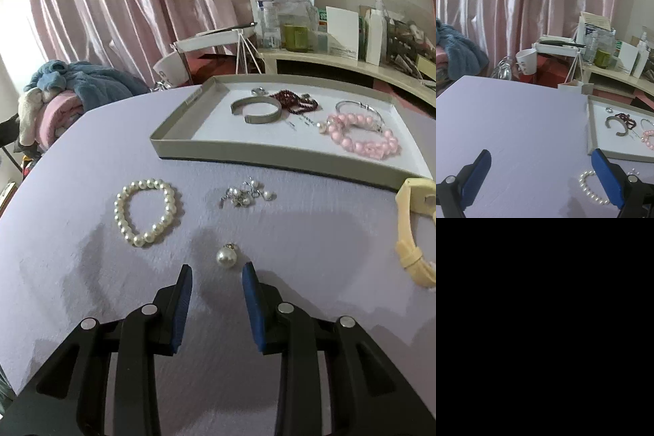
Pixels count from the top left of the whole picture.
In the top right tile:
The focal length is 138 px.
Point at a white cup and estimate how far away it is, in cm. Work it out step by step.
Pixel: (527, 62)
Edges: (517, 64), (537, 60)
Size in the image = sqrt((537 - 517)^2 + (64 - 60)^2) = 20 px
Actual size: about 9.1 cm
Distance from the camera = focal length * actual size / size in the image = 138 * 9.1 / 20 = 62.8 cm
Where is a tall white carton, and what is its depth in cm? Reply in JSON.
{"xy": [580, 30], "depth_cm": 68.8}
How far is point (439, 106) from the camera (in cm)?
32.6
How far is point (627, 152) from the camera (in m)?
0.269
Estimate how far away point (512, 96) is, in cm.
38.3
